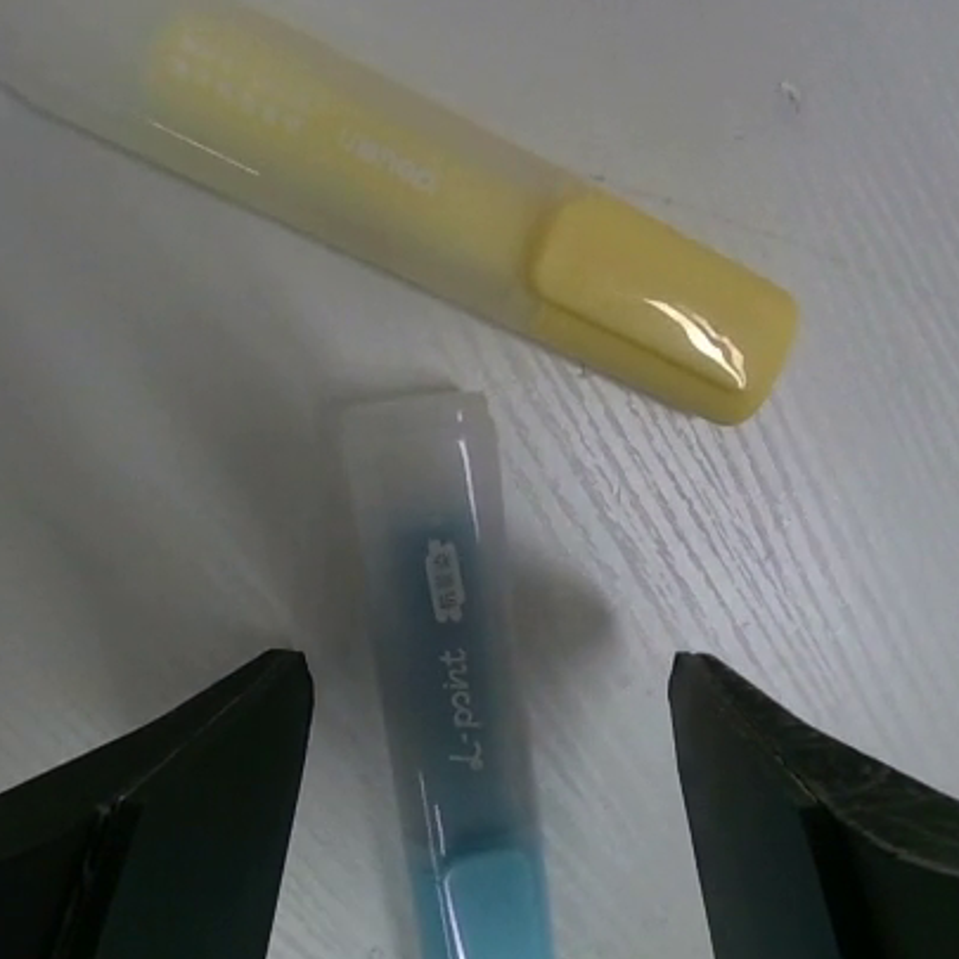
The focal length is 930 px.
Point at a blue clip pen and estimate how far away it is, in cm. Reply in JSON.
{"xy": [425, 467], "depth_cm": 14.0}
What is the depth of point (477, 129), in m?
0.14
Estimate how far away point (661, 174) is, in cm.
14.6
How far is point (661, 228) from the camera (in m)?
0.14
